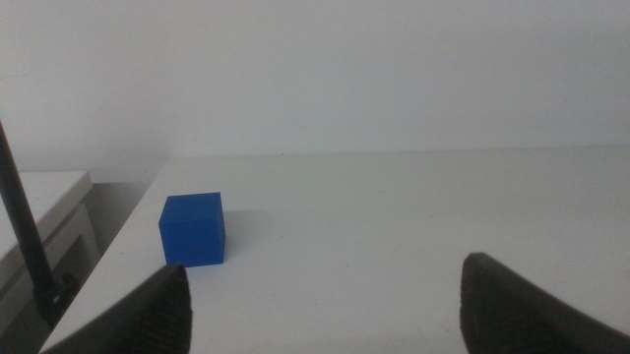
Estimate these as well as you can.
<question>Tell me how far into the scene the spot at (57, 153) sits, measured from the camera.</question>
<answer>The distance between the lens and the spot at (57, 153) is 65.9 cm.</answer>
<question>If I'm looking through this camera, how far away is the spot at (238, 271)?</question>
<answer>Looking through the camera, the spot at (238, 271) is about 41.7 cm away.</answer>
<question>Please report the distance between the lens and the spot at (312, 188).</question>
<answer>The distance from the camera to the spot at (312, 188) is 56.6 cm.</answer>
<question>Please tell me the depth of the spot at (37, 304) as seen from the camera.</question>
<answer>From where the picture was taken, the spot at (37, 304) is about 45.2 cm away.</answer>
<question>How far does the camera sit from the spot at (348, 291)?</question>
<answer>The z-distance from the camera to the spot at (348, 291) is 38.6 cm.</answer>
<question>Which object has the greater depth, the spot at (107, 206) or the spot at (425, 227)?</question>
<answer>Of the spot at (107, 206) and the spot at (425, 227), the more remote from the camera is the spot at (107, 206).</answer>
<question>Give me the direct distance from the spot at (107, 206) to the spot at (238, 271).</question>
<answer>The actual distance between the spot at (107, 206) and the spot at (238, 271) is close to 38.2 cm.</answer>
